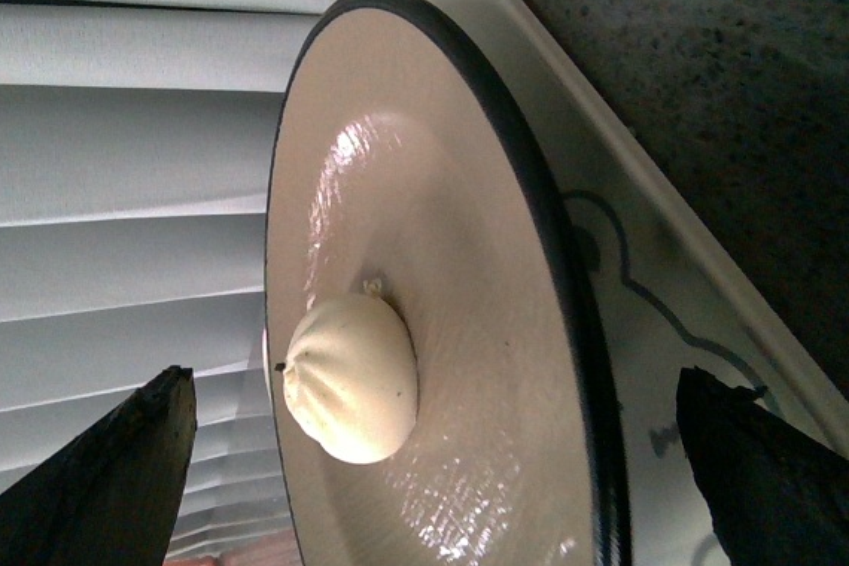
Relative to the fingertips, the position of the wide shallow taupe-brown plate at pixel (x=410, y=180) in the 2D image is higher.
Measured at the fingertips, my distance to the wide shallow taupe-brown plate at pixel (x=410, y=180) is 89 mm.
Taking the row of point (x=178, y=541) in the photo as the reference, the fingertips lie above it.
